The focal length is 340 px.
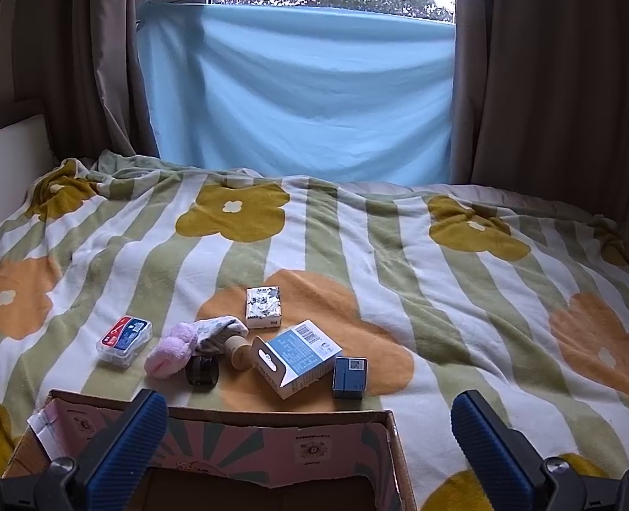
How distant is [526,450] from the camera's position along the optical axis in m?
0.064

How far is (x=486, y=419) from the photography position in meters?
0.081

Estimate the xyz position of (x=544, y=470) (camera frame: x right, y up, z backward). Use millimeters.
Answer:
(56, -49, -55)

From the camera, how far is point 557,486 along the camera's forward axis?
0.157 ft

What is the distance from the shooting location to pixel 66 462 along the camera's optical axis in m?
0.054

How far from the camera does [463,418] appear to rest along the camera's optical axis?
3.65 inches

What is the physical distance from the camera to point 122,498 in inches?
2.35

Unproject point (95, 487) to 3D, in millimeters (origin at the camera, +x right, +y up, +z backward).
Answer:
(-51, -51, -51)

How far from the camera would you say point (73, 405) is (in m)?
0.185

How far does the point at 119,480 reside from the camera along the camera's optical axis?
0.202ft

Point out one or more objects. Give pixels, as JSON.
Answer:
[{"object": "carton", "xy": [299, 357]}, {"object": "box", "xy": [403, 485]}]
